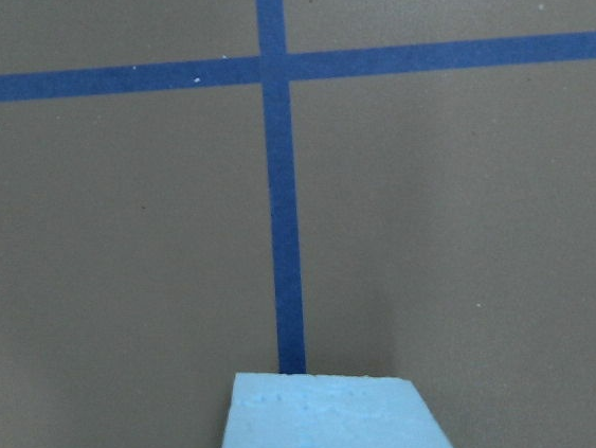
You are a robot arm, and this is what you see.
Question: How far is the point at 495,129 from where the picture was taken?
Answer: Around 18.0 centimetres.

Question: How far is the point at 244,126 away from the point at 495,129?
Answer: Roughly 9.2 centimetres in a straight line.

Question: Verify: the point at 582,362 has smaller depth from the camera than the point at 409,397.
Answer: No

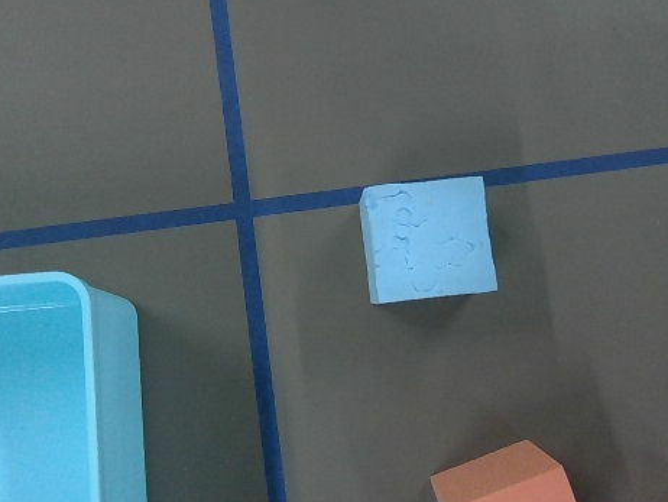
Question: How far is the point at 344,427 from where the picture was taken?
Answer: Around 38.3 centimetres.

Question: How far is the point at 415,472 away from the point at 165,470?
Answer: Roughly 14.0 centimetres in a straight line.

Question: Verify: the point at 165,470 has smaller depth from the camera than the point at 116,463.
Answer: No

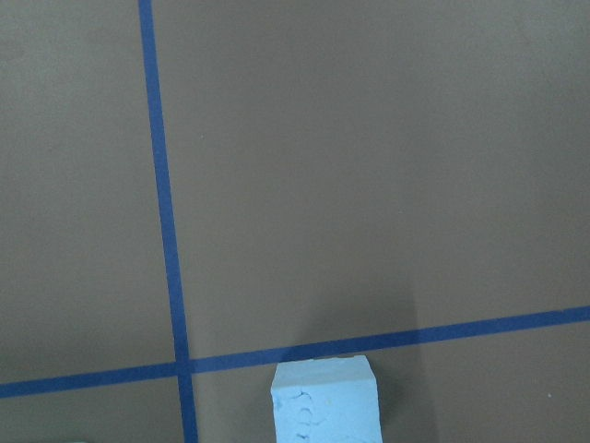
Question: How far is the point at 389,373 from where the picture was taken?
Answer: Around 31.3 centimetres.

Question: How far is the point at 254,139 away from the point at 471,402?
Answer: Roughly 25.2 centimetres in a straight line.

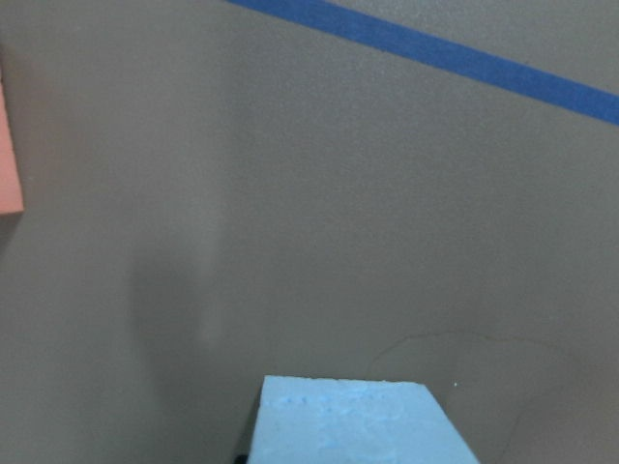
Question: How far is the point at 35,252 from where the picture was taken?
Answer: Around 16.1 centimetres.

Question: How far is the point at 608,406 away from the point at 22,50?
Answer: Roughly 25.2 centimetres in a straight line.

